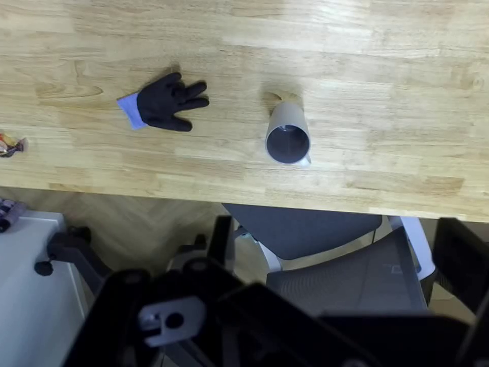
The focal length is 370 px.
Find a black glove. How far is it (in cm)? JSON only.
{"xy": [168, 104], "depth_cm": 76.9}
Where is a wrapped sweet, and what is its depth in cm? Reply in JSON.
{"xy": [3, 144], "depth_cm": 85.5}
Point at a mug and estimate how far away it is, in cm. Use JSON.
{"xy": [290, 135], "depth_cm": 78.6}
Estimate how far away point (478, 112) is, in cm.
76.5
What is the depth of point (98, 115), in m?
0.811
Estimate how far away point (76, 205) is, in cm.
186.7
